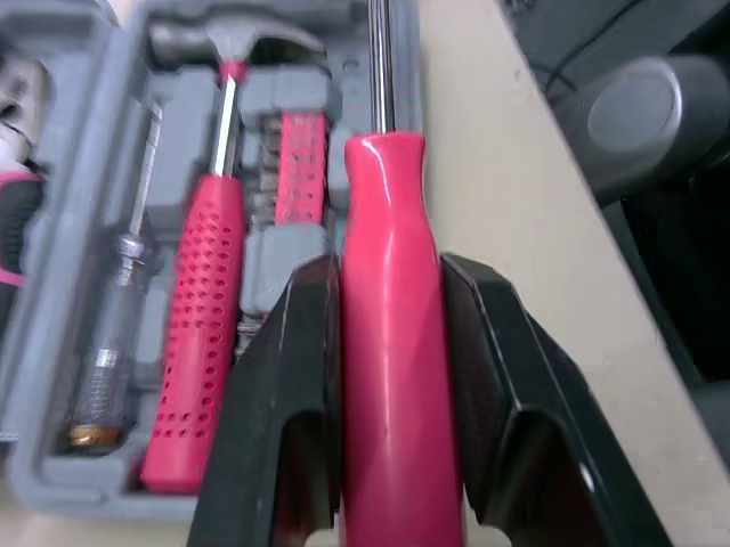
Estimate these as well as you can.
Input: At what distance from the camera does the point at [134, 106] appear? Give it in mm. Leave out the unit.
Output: 176
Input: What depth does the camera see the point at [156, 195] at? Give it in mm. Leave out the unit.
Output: 161
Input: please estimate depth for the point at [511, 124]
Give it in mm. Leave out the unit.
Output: 183
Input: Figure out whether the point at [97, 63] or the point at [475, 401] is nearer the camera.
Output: point at [475, 401]
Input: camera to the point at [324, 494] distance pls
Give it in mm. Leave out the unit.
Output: 62
